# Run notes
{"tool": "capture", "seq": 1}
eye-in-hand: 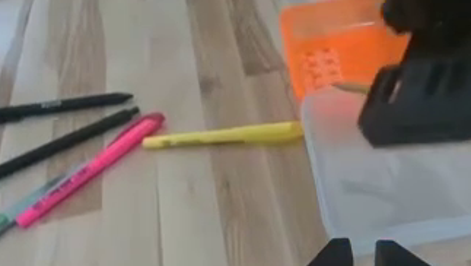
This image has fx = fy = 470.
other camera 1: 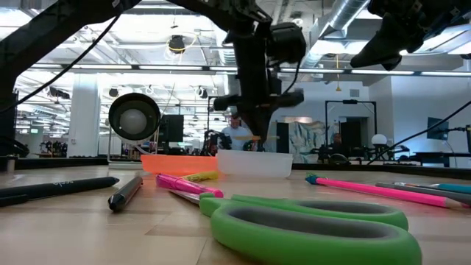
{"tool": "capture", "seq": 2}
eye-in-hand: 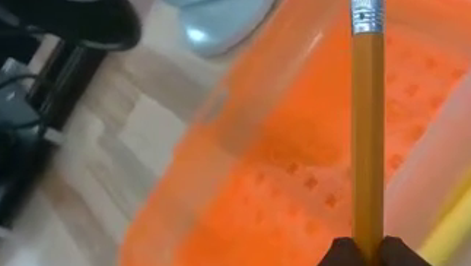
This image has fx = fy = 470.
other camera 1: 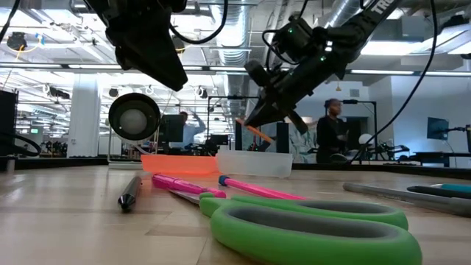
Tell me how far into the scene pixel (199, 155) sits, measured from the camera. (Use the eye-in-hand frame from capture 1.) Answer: 15.7 in or so.
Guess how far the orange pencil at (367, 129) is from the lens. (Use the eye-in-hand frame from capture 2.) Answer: Its depth is about 3.8 in.
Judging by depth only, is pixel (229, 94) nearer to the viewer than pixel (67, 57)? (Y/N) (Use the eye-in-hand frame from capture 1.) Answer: Y
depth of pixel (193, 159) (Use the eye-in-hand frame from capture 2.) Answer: Its depth is about 11.6 in.
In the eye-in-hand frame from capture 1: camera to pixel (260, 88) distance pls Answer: About 17.4 in from the camera.
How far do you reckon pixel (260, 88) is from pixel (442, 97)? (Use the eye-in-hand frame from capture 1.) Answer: It comes to 10.4 in.
